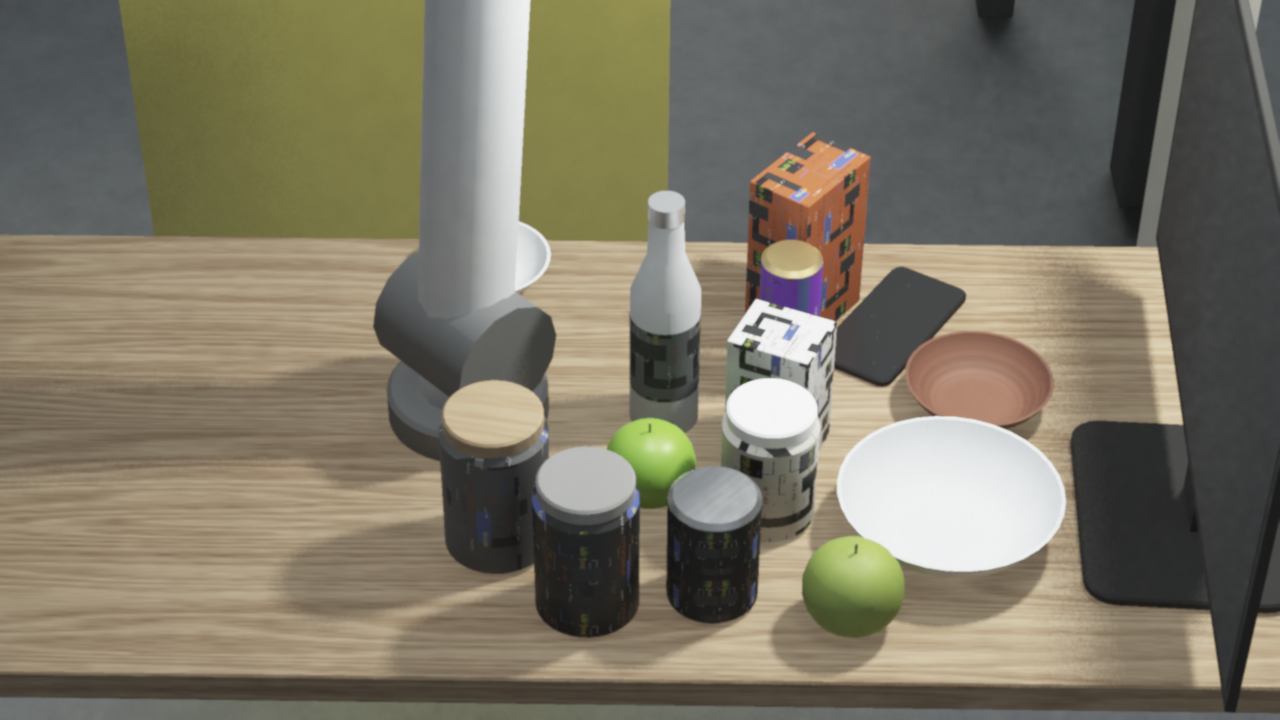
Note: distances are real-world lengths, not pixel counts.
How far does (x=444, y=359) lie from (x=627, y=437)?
165 millimetres

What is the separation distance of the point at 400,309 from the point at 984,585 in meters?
0.54

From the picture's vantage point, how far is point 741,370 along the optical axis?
2097mm

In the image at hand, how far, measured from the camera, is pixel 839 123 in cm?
410.9

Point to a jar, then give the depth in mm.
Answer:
[491,474], 1973 mm

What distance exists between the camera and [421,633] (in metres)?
2.00

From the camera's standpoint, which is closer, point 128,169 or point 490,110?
point 490,110

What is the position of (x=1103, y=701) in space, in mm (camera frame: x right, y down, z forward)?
(363, 267, 1969)

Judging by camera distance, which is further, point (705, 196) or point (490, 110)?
point (705, 196)

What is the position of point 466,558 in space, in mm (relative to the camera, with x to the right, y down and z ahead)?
(-141, 161, 2042)

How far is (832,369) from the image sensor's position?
6.998 feet

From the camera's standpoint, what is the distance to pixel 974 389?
2226mm

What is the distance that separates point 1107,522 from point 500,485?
510mm

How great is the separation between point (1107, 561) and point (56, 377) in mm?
932

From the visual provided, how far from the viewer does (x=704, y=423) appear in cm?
219.6

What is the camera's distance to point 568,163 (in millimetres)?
3362

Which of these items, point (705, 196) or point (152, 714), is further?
point (705, 196)

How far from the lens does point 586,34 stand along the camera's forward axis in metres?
3.23
